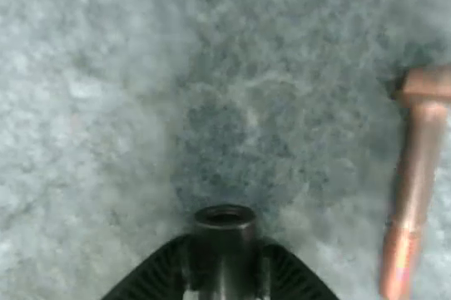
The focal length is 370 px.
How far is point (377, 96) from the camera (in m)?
0.10
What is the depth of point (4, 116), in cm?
10.2
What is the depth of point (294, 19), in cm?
9.7
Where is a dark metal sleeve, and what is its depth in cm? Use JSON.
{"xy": [224, 278], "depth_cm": 10.4}
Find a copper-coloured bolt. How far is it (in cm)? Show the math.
Position in the image: (415, 184)
Edge pixels: (380, 270), (440, 66)
Apparent span = sqrt((440 - 380)^2 + (270 - 66)^2) = 213 px
Actual span: about 6.3 cm
Distance = focal length * actual span / apparent span = 370 * 6.3 / 213 = 10.9 cm
